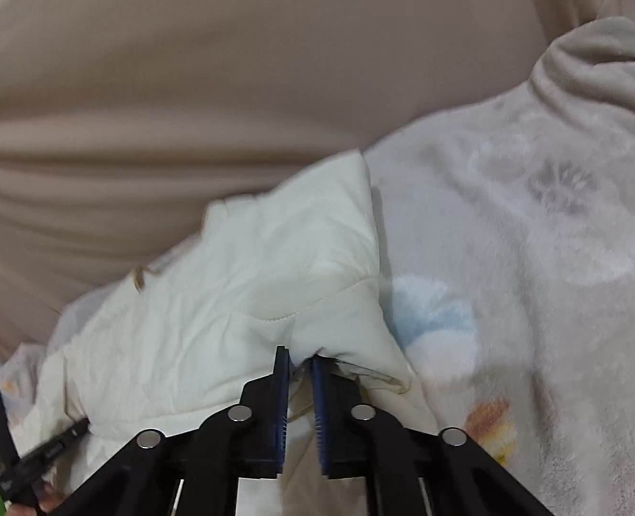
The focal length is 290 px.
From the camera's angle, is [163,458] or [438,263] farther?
[438,263]

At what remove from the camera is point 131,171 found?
299 millimetres

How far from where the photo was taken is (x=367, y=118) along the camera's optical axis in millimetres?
310

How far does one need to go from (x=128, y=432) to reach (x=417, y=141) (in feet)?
1.263

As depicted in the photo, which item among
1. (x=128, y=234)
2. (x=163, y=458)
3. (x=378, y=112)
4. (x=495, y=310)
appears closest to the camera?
(x=163, y=458)

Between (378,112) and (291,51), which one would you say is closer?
(291,51)

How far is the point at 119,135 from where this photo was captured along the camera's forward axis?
26.1cm

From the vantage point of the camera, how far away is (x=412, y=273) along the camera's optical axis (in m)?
0.180

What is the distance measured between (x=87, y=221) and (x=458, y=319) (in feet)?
1.470

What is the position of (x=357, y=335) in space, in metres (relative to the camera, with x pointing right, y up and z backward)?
(0.017, -0.032, -0.121)

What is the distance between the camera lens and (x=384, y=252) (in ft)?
0.669

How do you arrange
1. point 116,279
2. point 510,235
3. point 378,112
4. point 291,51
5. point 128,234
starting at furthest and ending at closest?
point 116,279 → point 128,234 → point 378,112 → point 291,51 → point 510,235

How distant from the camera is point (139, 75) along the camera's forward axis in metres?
0.221

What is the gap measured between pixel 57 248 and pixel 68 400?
0.827 ft

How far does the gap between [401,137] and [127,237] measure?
1.250 feet

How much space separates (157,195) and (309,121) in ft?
0.678

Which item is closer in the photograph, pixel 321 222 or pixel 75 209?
pixel 321 222

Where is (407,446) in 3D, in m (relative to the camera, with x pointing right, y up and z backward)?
(0.024, -0.047, -0.062)

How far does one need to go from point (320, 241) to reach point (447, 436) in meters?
0.133

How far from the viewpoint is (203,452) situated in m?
0.056

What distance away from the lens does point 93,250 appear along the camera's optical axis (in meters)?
0.369

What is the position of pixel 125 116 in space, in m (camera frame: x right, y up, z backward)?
(-0.207, 0.163, -0.248)

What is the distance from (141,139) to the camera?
0.272 metres
